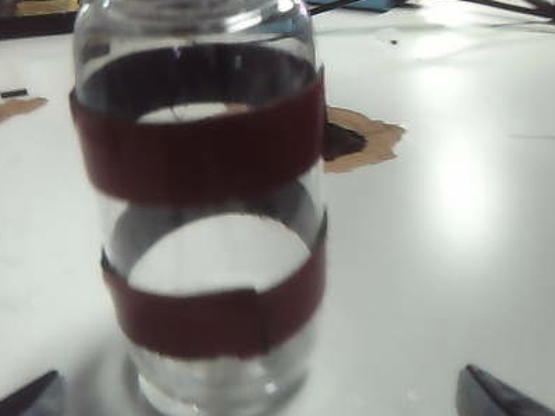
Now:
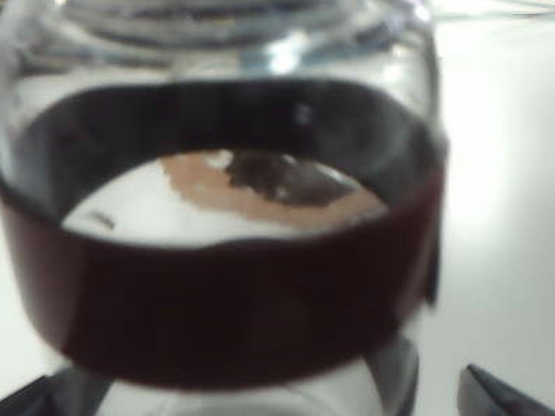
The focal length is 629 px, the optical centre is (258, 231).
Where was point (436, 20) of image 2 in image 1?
[416, 29]
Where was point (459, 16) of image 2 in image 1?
[437, 25]
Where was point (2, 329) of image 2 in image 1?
[79, 241]
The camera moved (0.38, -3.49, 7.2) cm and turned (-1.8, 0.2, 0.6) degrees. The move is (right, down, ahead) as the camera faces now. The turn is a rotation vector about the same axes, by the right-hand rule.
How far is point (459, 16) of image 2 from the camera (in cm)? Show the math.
In image 1: (437, 25)
Lens distortion: small
With the camera's turn undone = (437, 25) rotated by (1.8, -0.2, -0.6) degrees = (434, 1)
Shift in x = 434 - 459 = -25 px
Pixels from centre = 434 - 258 = 176 px
Depth = (focal length · move right - pixels from centre · move ahead) / shift = (629 · 0.38 - 176 · 7.2) / (-25) = (239.02 - 1267.2) / (-25) = -1028.18 / (-25) = 41.1 cm
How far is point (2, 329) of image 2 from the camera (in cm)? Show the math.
In image 1: (79, 241)
Lens distortion: small
With the camera's turn undone = (79, 241) rotated by (1.8, -0.2, -0.6) degrees = (77, 223)
Shift in y = 223 - 329 = -106 px
Pixels from centre = 223 - 231 = -8 px
Depth = (focal length · move down - pixels from centre · move ahead) / shift = (629 · (-3.49) - (-8) · 7.2) / (-106) = (-2195.21 - (-57.6)) / (-106) = -2137.61 / (-106) = 20.2 cm
